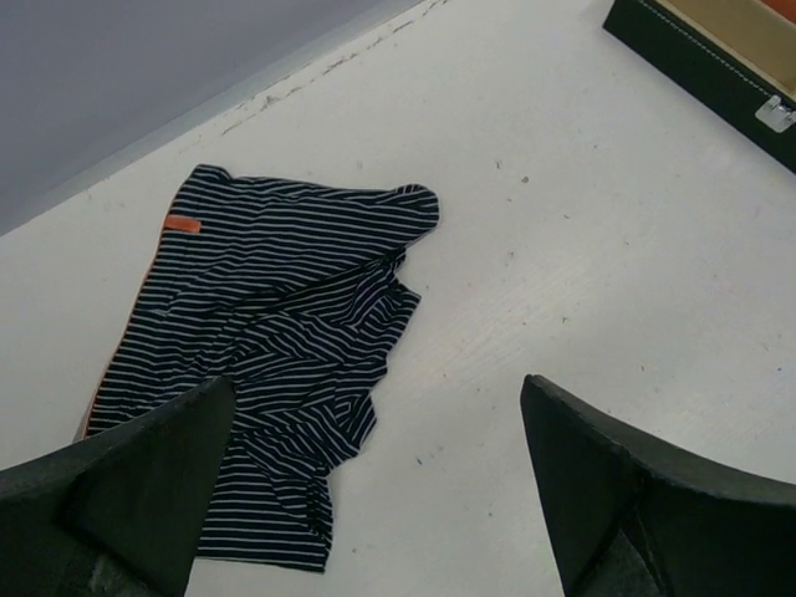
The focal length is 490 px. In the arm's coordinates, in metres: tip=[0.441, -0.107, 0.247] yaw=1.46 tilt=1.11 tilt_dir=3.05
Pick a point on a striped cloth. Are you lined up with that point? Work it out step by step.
Striped cloth: pixel (282, 299)
Going straight down, the gripper lands at: (404, 415)
Error right in the picture ≈ -0.097 m
Error up in the picture ≈ 0.090 m
Picture right, in the arm's axes = (cos(yaw), sin(yaw)) = (cos(1.46), sin(1.46)) = (0.111, 0.994)
Picture up, in the arm's axes = (-sin(yaw), cos(yaw)) = (-0.994, 0.111)
Move = error right * picture right + error up * picture up = -0.097 * (0.111, 0.994) + 0.090 * (-0.994, 0.111) = (-0.100, -0.086) m
New position = tip + move = (0.441, -0.107) + (-0.100, -0.086) = (0.341, -0.193) m
Length of the move = sqrt((-0.100)^2 + (-0.086)^2) = 0.132 m
Lined up (within 0.02 m)? 0.132 >= 0.02, so no
